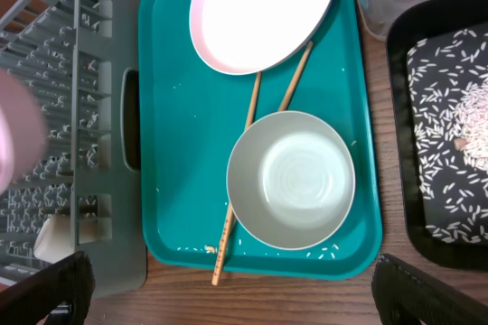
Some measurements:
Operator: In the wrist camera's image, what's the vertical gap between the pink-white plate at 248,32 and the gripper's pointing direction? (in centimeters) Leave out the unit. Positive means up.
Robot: 6.6
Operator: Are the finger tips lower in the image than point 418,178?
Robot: yes
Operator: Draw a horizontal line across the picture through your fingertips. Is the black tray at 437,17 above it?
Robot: yes
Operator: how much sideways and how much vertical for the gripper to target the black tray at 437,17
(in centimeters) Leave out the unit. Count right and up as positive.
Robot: [15.3, 7.9]
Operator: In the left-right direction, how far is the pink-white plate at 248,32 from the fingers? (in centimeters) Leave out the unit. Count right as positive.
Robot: 1.8
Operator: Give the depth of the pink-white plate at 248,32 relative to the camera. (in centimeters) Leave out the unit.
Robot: 33.7
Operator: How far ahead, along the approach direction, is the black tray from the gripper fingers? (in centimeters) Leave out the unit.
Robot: 17.2
